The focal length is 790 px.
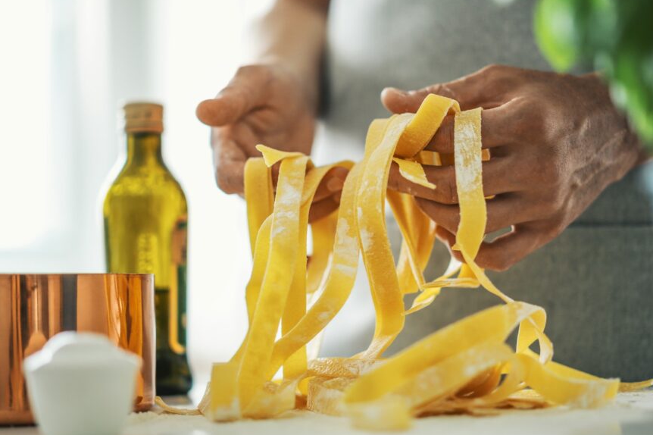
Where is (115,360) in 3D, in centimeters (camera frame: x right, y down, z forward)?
(-11, 7, 40)

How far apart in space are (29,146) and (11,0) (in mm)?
358

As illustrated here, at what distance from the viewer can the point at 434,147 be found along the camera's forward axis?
0.62m

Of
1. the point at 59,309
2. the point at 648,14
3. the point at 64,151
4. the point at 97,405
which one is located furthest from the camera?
the point at 64,151

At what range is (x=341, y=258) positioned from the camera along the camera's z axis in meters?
0.57

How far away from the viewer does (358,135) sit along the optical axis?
40.1 inches

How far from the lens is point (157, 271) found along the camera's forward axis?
33.3 inches

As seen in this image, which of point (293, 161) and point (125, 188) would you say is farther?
point (125, 188)

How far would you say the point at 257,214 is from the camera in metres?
0.65

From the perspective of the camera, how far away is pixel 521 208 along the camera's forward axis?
714 mm

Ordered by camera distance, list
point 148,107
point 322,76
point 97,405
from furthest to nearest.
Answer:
point 322,76, point 148,107, point 97,405

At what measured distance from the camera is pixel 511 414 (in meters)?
0.49

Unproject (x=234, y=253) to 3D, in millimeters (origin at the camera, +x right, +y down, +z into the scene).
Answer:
(-233, 91, 2010)

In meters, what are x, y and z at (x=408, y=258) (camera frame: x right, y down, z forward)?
(0.07, 0.04, 0.69)

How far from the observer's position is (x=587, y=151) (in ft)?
2.45

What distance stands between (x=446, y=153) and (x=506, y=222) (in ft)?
0.33

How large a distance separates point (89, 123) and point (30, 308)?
5.43 feet

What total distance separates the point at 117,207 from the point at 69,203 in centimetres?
129

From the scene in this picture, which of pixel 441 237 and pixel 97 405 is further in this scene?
pixel 441 237

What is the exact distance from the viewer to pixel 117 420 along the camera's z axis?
0.42 m

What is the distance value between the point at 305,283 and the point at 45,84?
5.34 feet

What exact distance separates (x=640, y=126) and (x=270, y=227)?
32 cm

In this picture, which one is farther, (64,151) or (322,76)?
(64,151)
